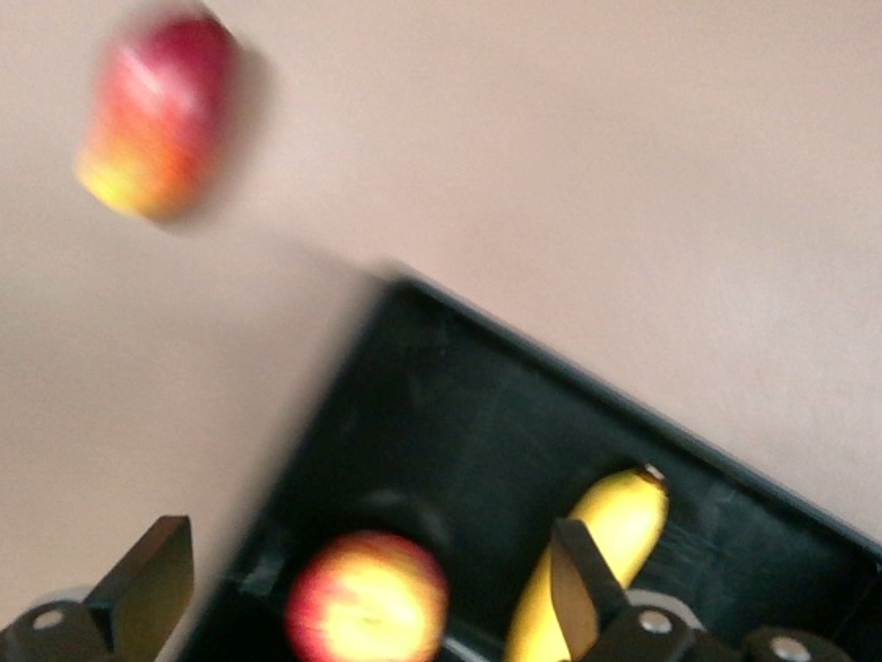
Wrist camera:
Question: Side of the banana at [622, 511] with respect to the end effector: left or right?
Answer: right

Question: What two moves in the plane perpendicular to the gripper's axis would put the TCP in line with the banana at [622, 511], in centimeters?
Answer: 12.0 cm to the right, then 4.9 cm down

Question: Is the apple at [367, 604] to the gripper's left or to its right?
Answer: left

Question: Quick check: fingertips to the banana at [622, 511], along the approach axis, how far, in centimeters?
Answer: 14.6 cm

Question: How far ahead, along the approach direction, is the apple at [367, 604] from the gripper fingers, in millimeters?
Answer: 132 mm

